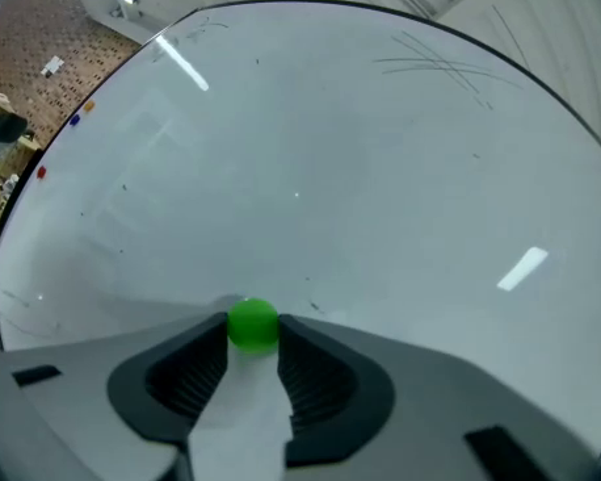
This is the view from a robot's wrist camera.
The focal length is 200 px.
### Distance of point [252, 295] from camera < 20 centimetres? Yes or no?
Yes

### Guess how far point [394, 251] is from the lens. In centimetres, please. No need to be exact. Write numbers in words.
Twelve centimetres

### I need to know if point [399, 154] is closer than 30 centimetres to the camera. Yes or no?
Yes

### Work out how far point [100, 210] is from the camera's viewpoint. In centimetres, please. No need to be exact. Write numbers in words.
Fourteen centimetres

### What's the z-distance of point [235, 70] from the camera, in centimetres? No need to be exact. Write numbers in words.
Seventeen centimetres

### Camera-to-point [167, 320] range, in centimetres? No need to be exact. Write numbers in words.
Eleven centimetres

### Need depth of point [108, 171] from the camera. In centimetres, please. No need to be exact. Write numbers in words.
Fifteen centimetres

